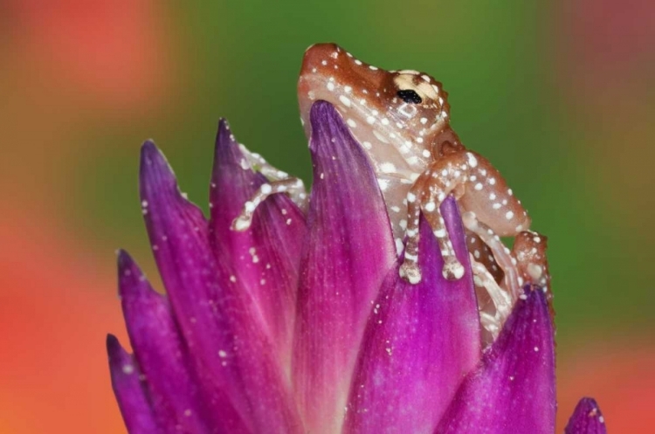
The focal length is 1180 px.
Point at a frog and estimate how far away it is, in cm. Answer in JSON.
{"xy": [403, 156], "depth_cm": 12.5}
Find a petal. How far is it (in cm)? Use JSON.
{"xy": [338, 269], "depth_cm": 9.8}
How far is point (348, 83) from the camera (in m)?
0.119
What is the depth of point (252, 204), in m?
0.102
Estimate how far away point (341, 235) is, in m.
0.098
